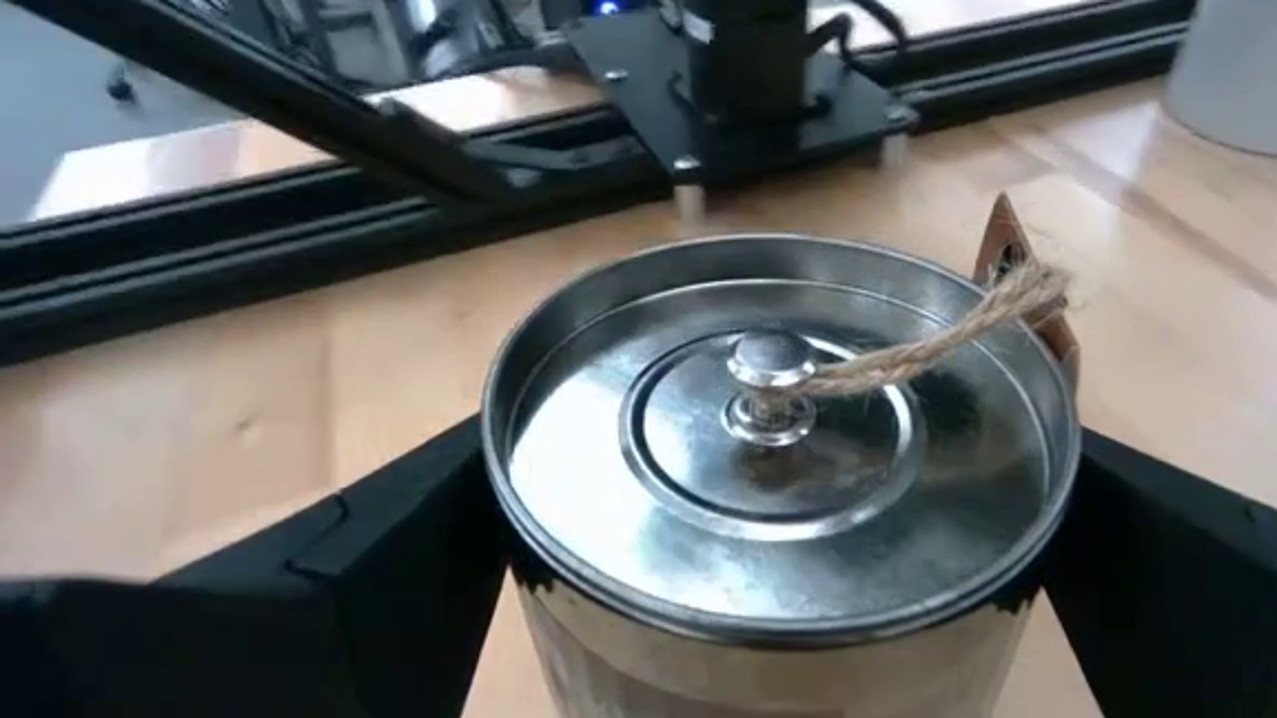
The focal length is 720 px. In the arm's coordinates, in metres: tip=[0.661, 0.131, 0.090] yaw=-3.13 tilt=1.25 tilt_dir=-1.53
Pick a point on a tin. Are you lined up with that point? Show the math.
Tin: pixel (781, 442)
Where the gripper would land if lowered vertically: (775, 437)
Offset right in the image ≈ 0.000 m
Offset up in the image ≈ -0.012 m
Image right, in the arm's axes = (cos(yaw), sin(yaw)) = (cos(-3.13), sin(-3.13)) = (-1.000, -0.012)
Image up, in the arm's axes = (-sin(yaw), cos(yaw)) = (0.012, -1.000)
Move = offset right × image right + offset up × image up = 0.000 × (-1.000, -0.012) + (-0.012) × (0.012, -1.000) = (0.000, 0.012) m
Goal = tip + move = (0.661, 0.131) + (0.000, 0.012) = (0.661, 0.143) m
Length of the move = √(0.000² + 0.012²) = 0.012 m
Lined up (within 0.02 m)? 0.012 < 0.02, so yes
